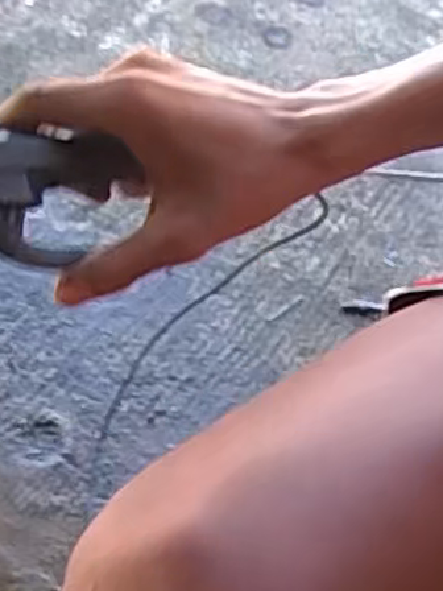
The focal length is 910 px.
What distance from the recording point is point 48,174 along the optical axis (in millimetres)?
394

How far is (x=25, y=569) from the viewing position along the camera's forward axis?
715 millimetres

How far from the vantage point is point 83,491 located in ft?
2.458

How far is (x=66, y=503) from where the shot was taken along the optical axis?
0.743m

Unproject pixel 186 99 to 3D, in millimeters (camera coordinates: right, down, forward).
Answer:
(-14, -82, 386)

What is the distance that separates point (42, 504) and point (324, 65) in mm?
568

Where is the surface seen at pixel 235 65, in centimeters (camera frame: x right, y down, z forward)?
(1.6, -25.1, 100.7)

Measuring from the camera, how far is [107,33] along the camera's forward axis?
102.2 centimetres

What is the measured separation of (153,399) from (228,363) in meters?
0.075

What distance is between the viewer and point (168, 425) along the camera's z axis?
2.549ft

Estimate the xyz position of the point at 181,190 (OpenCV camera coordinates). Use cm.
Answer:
(-1.7, -4.5, 39.3)

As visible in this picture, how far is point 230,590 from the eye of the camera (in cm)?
25.4

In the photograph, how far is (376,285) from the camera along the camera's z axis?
0.860m

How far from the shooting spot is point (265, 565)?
0.258m
